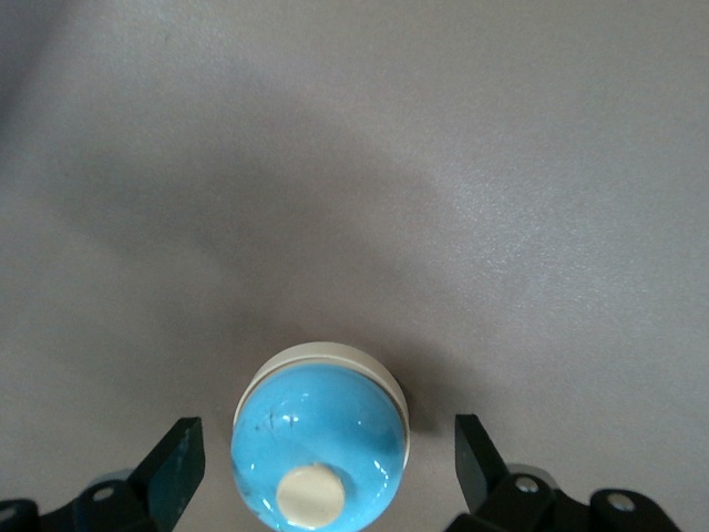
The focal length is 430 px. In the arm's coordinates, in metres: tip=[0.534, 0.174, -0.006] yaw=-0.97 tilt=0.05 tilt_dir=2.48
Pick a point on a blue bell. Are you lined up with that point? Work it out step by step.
Blue bell: pixel (319, 449)
Where the gripper would land: (328, 423)
Gap right in the picture ≈ 0.002 m
Gap up in the picture ≈ 0.012 m (measured in the arm's xy plane; from this camera angle, the point appears below the landing spot)
Picture right, in the arm's axes = (cos(yaw), sin(yaw)) = (cos(-0.97), sin(-0.97)) = (0.565, -0.825)
Picture up, in the arm's axes = (-sin(yaw), cos(yaw)) = (0.825, 0.565)
Move = gap right · picture right + gap up · picture up = 0.002 · (0.565, -0.825) + 0.012 · (0.825, 0.565) = (0.011, 0.005) m
Target = tip + move = (0.534, 0.174) + (0.011, 0.005) = (0.545, 0.179) m
Distance to move = √(0.011² + 0.005²) = 0.012 m
Lined up (within 0.02 m)? 0.012 < 0.02, so yes
